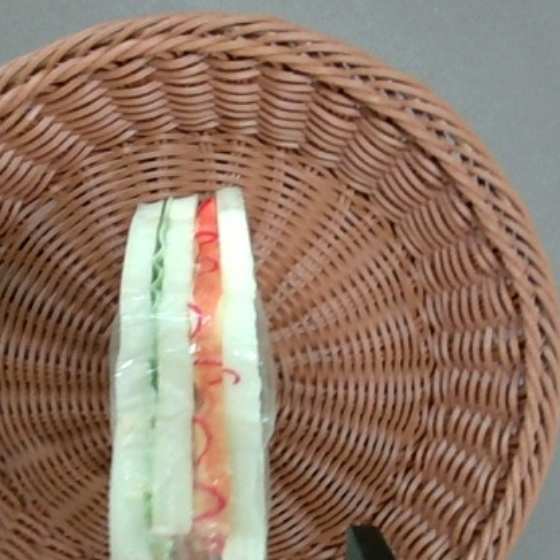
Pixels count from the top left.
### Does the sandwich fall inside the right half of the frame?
No.

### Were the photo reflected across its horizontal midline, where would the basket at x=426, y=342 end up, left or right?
Right.

